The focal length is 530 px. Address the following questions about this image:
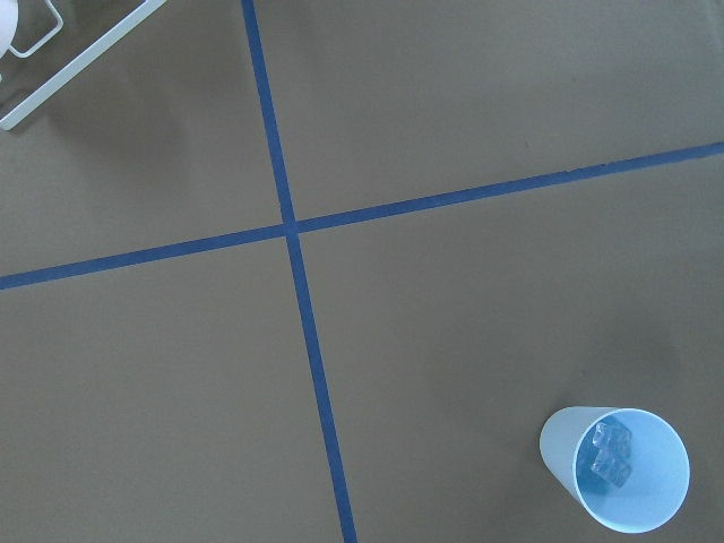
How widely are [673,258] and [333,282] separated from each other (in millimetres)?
282

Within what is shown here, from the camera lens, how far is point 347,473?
40.3cm

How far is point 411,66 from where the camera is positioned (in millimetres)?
437

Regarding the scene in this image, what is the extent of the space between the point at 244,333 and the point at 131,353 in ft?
0.283

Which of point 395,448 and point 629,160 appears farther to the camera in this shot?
point 629,160

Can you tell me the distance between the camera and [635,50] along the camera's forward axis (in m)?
0.451

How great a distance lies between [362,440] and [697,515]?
275 millimetres

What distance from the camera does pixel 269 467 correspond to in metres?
0.400

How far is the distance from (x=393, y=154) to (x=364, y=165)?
0.025m

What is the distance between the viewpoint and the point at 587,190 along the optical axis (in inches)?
17.16

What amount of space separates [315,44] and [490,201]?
7.64 inches

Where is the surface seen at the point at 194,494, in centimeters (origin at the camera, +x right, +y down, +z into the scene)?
(-12.6, 16.5, 39.4)

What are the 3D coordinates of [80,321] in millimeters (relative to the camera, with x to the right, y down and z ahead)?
(-215, 36, 401)

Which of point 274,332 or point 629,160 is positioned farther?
point 629,160

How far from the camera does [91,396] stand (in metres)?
0.397

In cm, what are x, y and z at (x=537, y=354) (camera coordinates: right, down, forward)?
(14.0, 6.4, 42.0)

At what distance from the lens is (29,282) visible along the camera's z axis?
402 millimetres

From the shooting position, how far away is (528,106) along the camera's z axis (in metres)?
0.440

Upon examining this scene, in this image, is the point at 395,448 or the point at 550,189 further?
the point at 550,189

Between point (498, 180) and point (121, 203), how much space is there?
30.1cm

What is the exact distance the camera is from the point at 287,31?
434 millimetres
